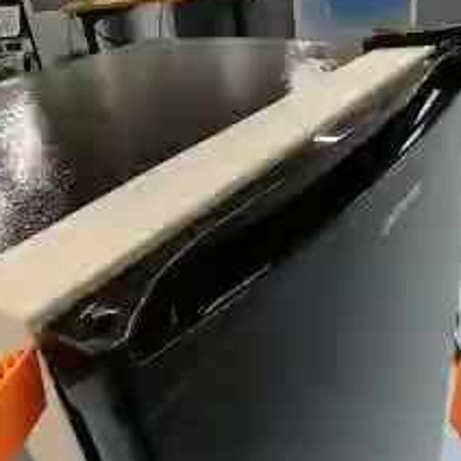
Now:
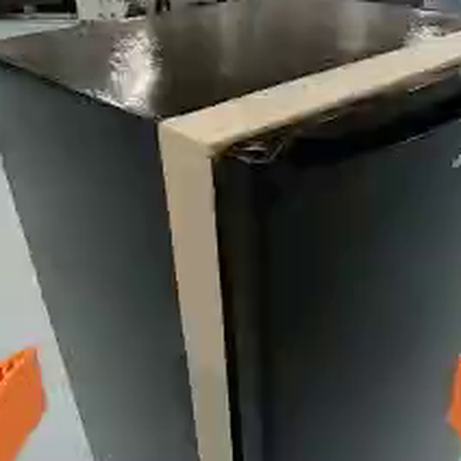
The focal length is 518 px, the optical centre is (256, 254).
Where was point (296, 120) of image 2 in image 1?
[160, 243]
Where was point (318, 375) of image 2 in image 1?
out of view
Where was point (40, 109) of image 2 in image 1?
out of view
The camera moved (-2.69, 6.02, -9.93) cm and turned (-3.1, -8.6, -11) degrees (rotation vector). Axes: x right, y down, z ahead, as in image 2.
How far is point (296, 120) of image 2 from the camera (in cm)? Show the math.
Same point in image 1: (160, 243)
Lens distortion: small
Without the rotation = (160, 243) rotated by (3.1, 8.6, 11) degrees = (245, 205)
Disparity in y = 205 - 120 = 85 px
Pixels from centre = 205 - 254 = -49 px
Depth = (focal length * move down - pixels from centre * move ahead) / disparity = (518 * 6.02 - (-49) * (-9.93)) / 85 = (3118.36 - 486.57) / 85 = 2631.79 / 85 = 31.0 cm
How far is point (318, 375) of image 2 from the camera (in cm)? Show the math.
Same point in image 1: out of view, so can't triangulate
Depth ≈ 39.3 cm
